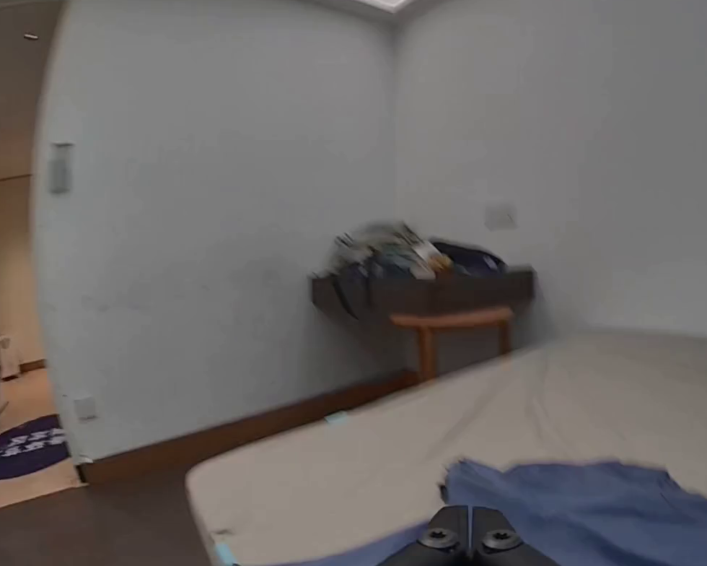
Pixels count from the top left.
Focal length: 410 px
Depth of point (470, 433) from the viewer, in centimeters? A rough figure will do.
63 centimeters.

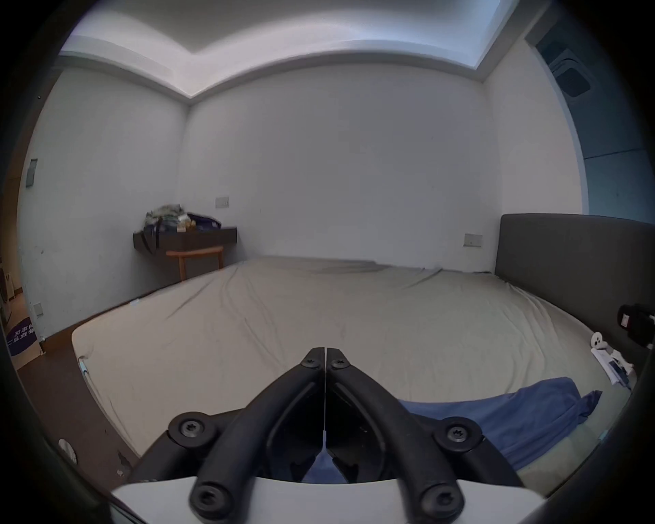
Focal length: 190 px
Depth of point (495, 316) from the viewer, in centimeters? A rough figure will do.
53 centimeters.

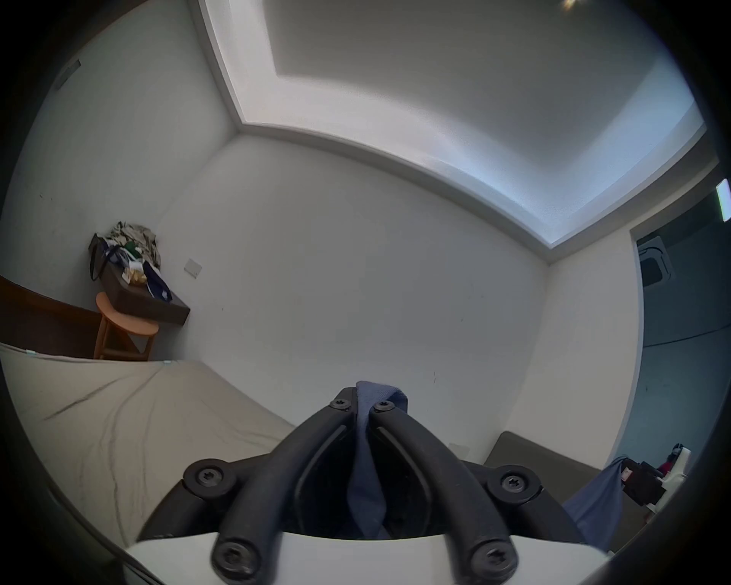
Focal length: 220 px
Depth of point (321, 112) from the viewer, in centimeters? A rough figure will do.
139 centimeters.

